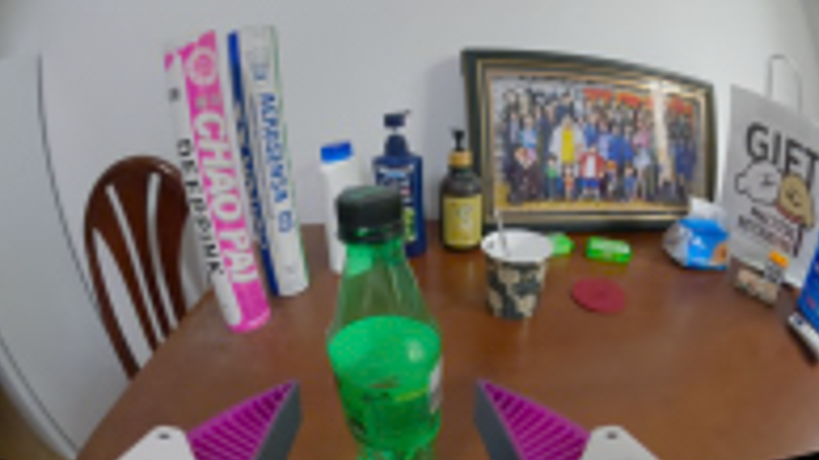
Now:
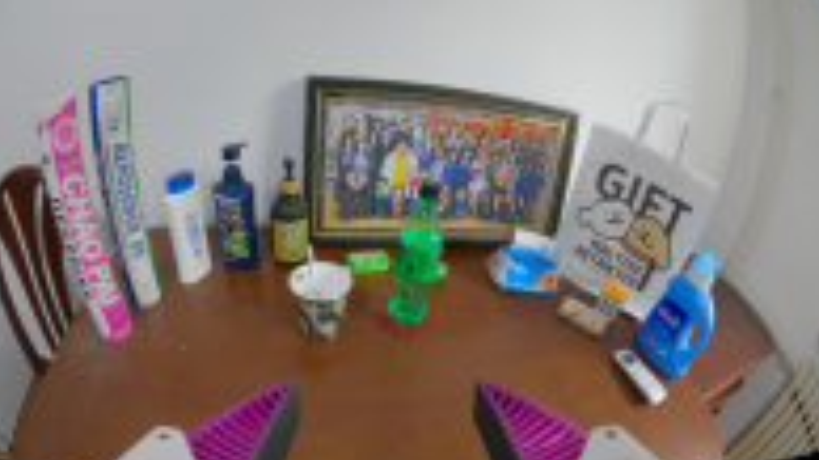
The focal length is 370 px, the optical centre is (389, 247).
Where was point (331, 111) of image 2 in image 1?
[491, 86]
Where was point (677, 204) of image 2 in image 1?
[811, 156]
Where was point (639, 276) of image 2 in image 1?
[793, 239]
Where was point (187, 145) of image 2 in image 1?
[333, 132]
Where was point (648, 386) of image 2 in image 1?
[818, 344]
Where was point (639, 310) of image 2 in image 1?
[796, 277]
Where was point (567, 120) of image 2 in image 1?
[704, 91]
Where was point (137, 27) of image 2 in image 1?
[263, 13]
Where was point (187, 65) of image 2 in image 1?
[327, 47]
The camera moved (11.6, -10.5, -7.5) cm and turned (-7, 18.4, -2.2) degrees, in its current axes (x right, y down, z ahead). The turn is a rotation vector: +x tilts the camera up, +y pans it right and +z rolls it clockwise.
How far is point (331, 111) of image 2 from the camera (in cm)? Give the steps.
Same point in image 1: (491, 86)
Lens distortion: too large to triangulate
Depth ≈ 68.3 cm
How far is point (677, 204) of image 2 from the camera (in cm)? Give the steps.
Same point in image 1: (811, 156)
Lens distortion: too large to triangulate
Depth ≈ 55.2 cm
